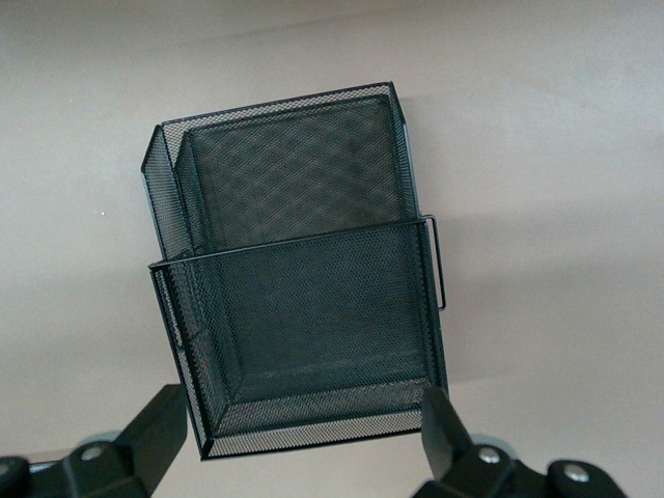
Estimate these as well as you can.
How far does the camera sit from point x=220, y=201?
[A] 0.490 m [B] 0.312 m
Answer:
A
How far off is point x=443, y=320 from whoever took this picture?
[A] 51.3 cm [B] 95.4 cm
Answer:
A
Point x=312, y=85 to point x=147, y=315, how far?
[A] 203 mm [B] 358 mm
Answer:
B
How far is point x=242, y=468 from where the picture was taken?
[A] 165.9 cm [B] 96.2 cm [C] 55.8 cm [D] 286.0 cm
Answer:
C
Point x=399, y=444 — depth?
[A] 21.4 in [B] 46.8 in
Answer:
A
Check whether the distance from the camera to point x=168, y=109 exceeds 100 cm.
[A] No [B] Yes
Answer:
A
